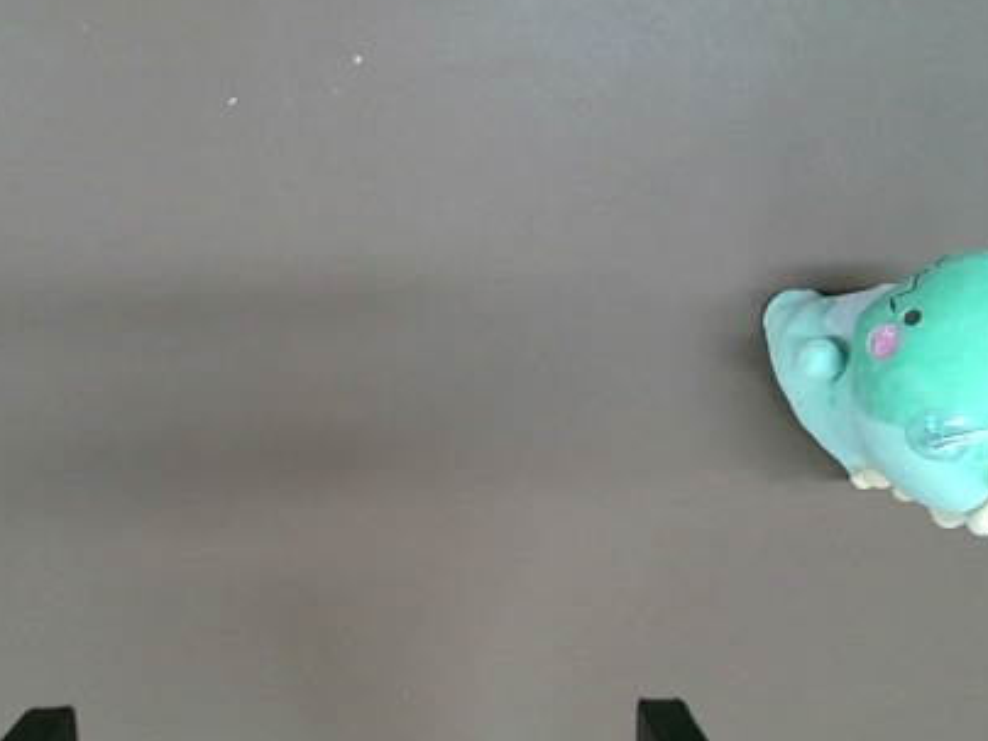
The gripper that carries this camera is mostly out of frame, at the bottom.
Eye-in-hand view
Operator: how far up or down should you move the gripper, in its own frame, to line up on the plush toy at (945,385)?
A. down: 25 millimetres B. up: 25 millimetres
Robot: B
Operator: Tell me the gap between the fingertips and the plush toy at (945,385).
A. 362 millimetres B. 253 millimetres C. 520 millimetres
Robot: A
